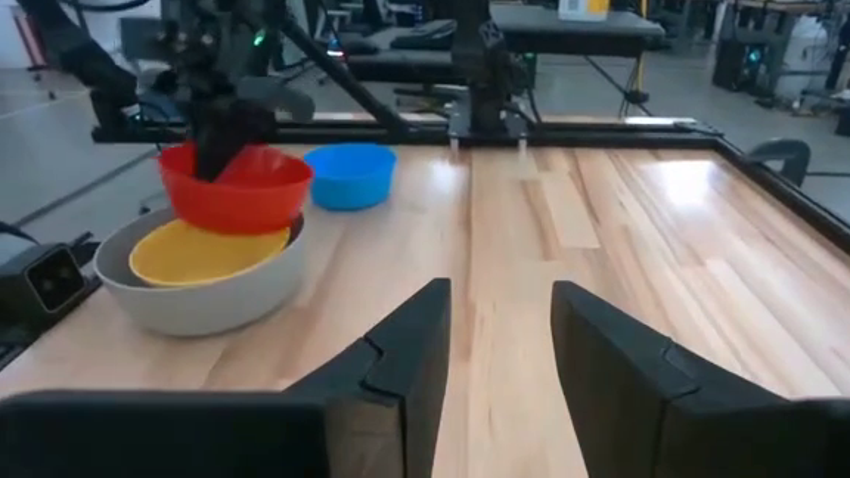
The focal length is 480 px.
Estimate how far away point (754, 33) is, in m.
4.285
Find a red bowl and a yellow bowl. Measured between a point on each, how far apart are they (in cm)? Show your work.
Red bowl: pixel (248, 204), depth ≈ 36.4 cm
Yellow bowl: pixel (185, 255), depth ≈ 38.1 cm
Difference in the image plane ≈ 7.2 cm
Depth difference = 38.1 - 36.4 = 1.7 cm
Distance = √(difference in the image plane² + depth difference²) = √(7.2² + 1.7²) = 7.4 cm
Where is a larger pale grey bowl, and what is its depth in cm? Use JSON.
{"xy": [205, 309], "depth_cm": 33.6}
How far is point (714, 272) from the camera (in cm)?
45.4
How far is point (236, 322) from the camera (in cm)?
36.0
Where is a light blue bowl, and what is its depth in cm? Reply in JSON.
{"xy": [356, 160], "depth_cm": 62.4}
